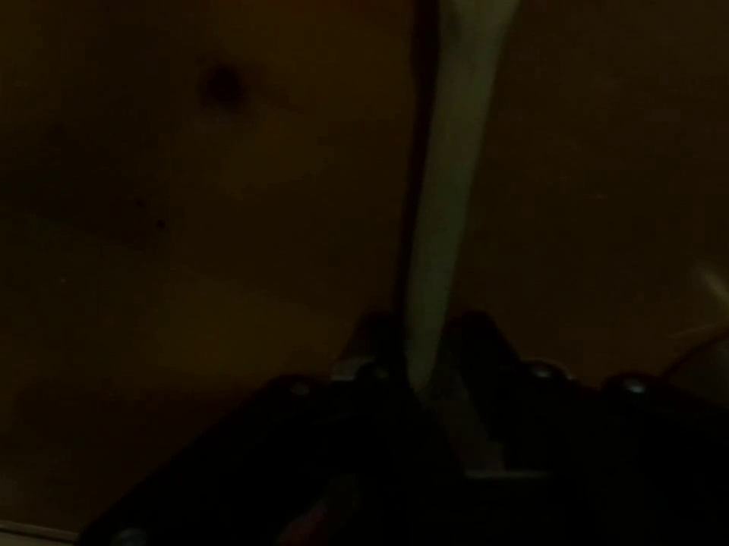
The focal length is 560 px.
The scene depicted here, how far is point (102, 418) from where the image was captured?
0.18 m

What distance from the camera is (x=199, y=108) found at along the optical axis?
0.13 metres

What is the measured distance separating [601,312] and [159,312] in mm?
136

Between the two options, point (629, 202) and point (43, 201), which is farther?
point (629, 202)

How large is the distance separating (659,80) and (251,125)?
9.8 cm

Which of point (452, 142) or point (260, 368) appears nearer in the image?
point (452, 142)

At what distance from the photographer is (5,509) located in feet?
0.68

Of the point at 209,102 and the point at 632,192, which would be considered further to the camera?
the point at 632,192

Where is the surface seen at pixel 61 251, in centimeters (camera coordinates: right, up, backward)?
(-8.1, 0.6, -14.5)

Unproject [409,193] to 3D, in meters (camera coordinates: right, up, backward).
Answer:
(0.012, 0.021, -0.147)

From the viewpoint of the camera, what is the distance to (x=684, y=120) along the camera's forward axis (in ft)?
0.47

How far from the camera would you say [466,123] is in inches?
5.20

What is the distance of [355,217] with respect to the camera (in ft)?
0.49

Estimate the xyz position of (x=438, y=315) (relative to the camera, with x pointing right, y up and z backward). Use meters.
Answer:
(0.022, -0.012, -0.165)

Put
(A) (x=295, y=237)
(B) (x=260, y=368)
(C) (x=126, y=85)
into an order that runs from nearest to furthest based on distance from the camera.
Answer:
(C) (x=126, y=85), (A) (x=295, y=237), (B) (x=260, y=368)

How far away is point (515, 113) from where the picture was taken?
0.14m

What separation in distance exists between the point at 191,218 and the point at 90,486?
0.13 metres

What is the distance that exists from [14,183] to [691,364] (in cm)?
21.2

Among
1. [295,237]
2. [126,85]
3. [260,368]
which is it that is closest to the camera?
[126,85]

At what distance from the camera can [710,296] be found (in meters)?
0.18

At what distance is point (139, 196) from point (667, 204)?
14.2 centimetres

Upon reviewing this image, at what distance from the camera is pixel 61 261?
5.78 inches

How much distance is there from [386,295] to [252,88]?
0.232ft
